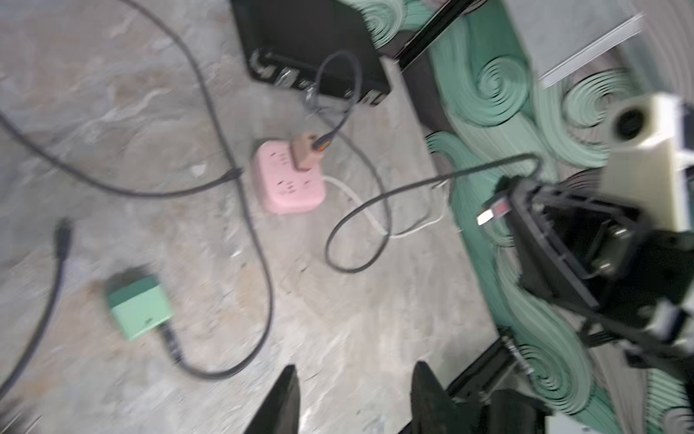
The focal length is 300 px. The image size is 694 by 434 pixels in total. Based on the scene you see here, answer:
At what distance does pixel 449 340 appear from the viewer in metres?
0.562

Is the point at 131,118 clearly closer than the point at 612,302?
No

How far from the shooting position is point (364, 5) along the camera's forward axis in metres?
0.657

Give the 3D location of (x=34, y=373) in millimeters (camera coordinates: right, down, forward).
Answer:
(-255, 119, 253)

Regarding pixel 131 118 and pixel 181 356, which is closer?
pixel 181 356

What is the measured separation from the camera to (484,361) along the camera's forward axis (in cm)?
59.8

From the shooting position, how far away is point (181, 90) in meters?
0.404

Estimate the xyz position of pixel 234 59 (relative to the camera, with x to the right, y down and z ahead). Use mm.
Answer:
(-181, -240, 475)

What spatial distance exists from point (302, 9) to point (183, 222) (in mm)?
408

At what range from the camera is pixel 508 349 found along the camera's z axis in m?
0.655

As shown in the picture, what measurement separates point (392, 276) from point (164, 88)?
434 millimetres

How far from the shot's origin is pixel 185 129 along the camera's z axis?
391 mm

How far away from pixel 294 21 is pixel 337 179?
260 millimetres

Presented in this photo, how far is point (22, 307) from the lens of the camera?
0.260 meters

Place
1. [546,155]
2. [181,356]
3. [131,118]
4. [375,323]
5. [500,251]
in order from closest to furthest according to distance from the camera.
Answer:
1. [181,356]
2. [131,118]
3. [375,323]
4. [546,155]
5. [500,251]

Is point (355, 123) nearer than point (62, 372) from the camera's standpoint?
No

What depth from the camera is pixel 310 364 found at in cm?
39.1

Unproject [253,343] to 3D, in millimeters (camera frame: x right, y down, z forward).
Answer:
(-110, 138, 358)

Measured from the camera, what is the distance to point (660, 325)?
139 millimetres

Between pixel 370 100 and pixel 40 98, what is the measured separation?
0.496 meters

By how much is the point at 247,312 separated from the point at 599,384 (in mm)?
703

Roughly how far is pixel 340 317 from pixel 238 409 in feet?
0.536

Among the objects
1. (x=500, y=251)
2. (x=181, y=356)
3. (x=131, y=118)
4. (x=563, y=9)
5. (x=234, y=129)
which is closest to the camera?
(x=181, y=356)
